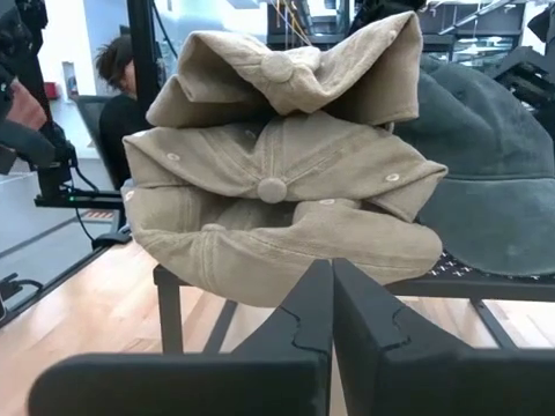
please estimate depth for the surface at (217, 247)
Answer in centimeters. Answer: Its depth is about 19.5 centimeters.
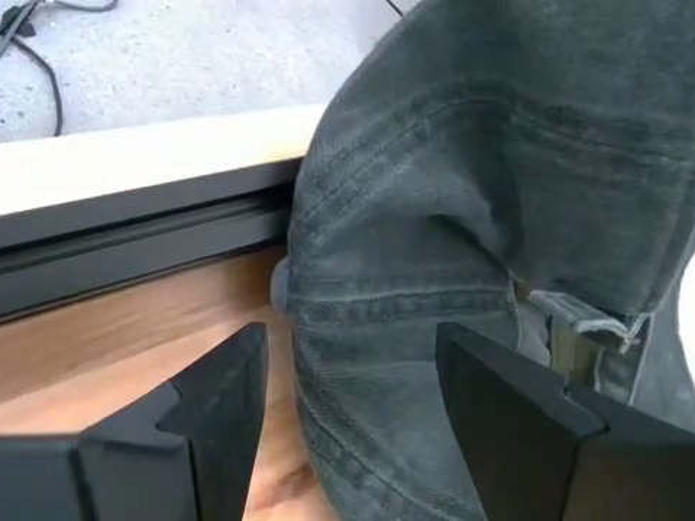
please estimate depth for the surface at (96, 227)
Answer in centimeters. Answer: Its depth is about 9.7 centimeters.
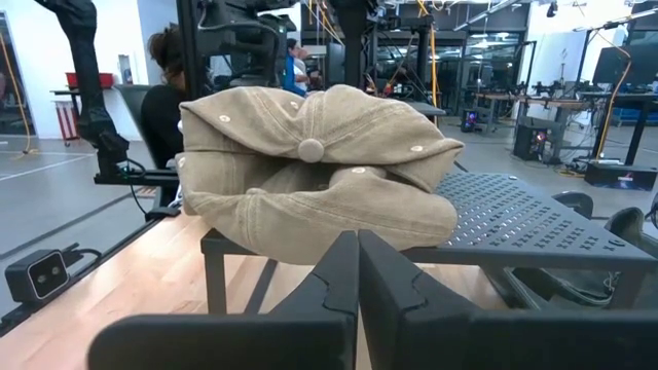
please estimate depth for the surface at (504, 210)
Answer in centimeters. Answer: Its depth is about 30.1 centimeters.
